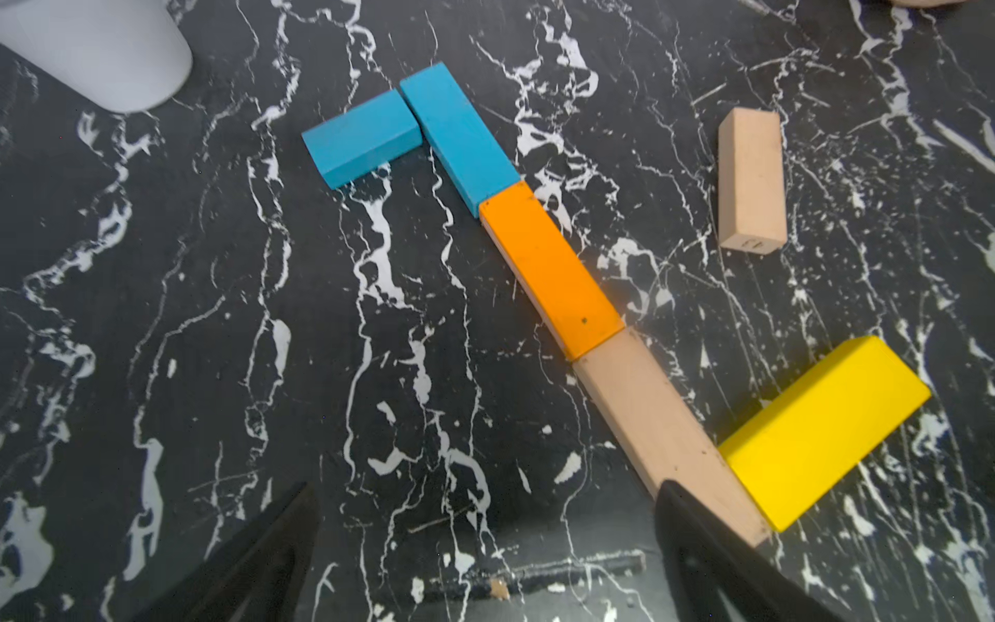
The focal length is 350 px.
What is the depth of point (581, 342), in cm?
15.7
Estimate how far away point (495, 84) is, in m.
0.220
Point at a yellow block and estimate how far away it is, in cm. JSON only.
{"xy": [796, 448], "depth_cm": 14.0}
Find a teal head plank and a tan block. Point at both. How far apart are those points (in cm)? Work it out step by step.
Teal head plank: pixel (482, 171), depth ≈ 18.4 cm
Tan block: pixel (751, 169), depth ≈ 18.0 cm
Offset across the image ≈ 14.0 cm
Depth offset = 18.4 - 18.0 = 0.4 cm
Straight-line distance = √(offset across the image² + depth offset²) = √(14.0² + 0.4²) = 14.0 cm
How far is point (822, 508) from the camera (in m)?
0.147
